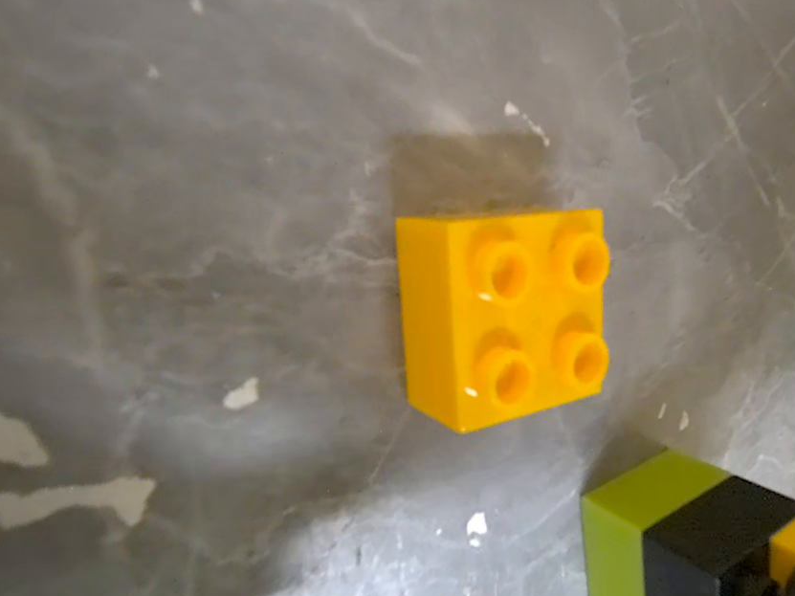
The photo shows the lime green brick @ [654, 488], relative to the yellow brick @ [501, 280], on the right.
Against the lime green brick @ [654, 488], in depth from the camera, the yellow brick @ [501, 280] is closer.
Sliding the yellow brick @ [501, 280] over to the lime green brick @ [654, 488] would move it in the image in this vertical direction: down.
